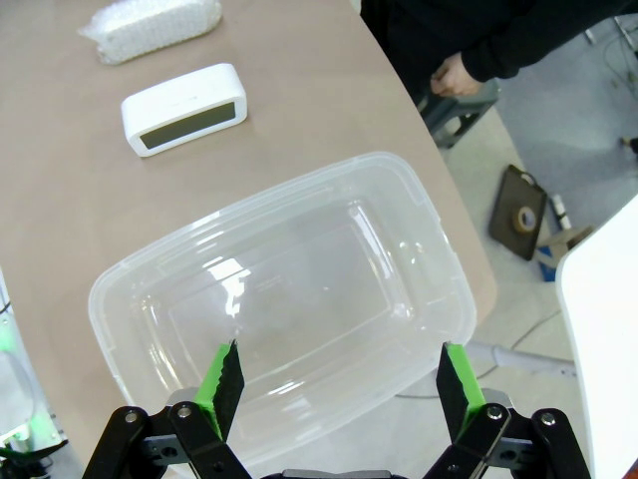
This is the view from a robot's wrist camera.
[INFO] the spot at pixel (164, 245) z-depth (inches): 11.6
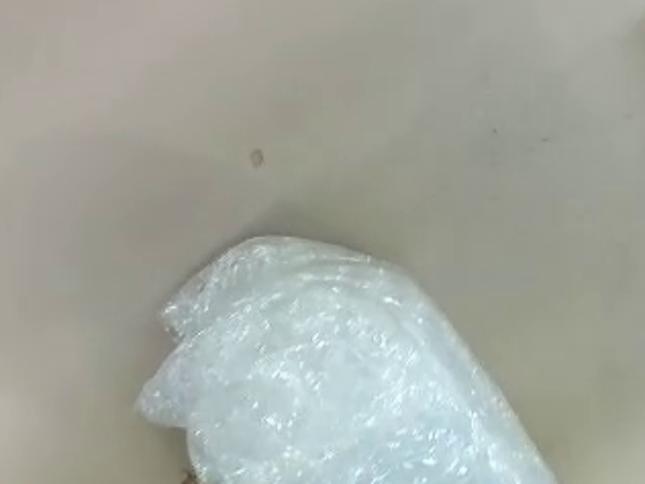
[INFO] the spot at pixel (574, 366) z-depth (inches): 7.9
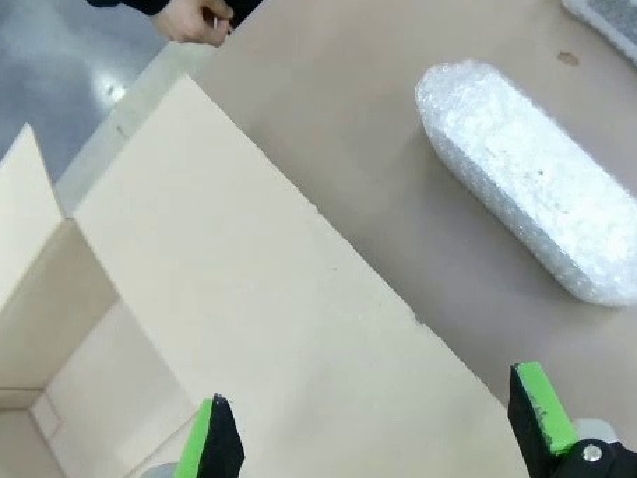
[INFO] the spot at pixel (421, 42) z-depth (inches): 14.2
